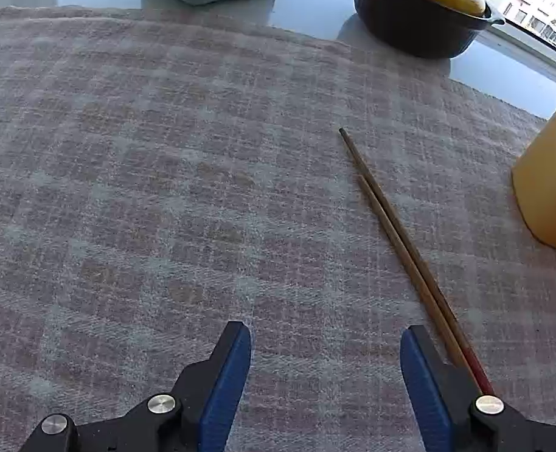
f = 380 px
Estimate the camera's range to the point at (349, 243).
222 mm
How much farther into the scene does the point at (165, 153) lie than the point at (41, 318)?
67 mm
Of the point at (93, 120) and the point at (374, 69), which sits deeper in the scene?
the point at (374, 69)
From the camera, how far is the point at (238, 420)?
160 mm
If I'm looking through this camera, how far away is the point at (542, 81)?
446 mm
